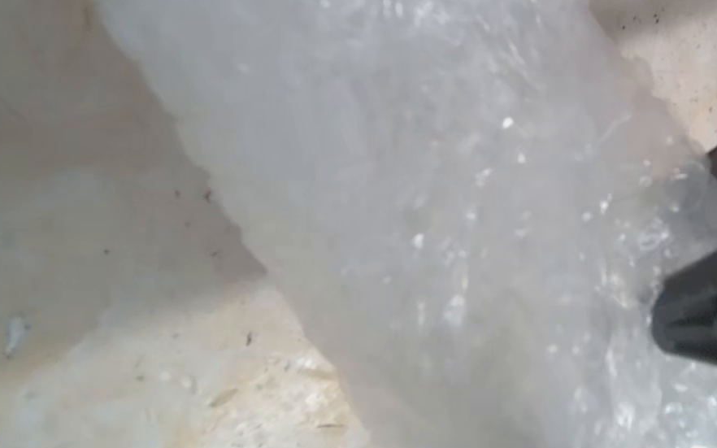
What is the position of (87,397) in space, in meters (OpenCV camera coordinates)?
(-0.058, 0.036, 0.155)

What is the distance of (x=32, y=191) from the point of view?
0.14 meters

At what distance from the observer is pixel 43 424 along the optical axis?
0.15 m

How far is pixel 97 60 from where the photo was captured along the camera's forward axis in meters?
0.14

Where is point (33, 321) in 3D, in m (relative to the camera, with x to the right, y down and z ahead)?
(-0.066, 0.018, 0.149)

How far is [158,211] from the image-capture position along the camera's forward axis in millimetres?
146

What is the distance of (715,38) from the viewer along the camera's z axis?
15.4 cm

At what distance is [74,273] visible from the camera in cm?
14.7

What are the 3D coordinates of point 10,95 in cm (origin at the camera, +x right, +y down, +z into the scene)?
(-6.7, -2.6, 13.6)

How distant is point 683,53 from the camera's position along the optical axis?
15.4cm

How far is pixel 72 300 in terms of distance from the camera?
0.487 ft

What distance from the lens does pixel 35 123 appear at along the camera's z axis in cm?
13.8
